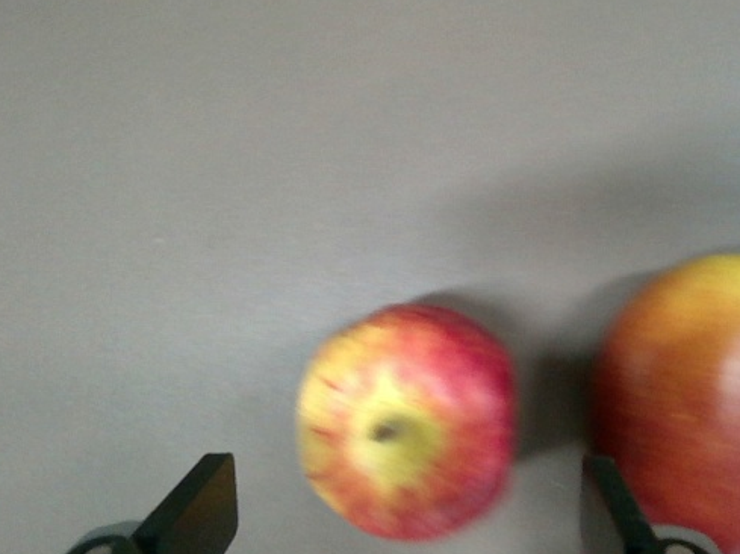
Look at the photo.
To point the jaws dead-on at the apple at (407, 391), how much should they move horizontally and vertically in the gripper frame? left 0cm, up 3cm
What's the range from the camera to the apple at (407, 391)? 16cm
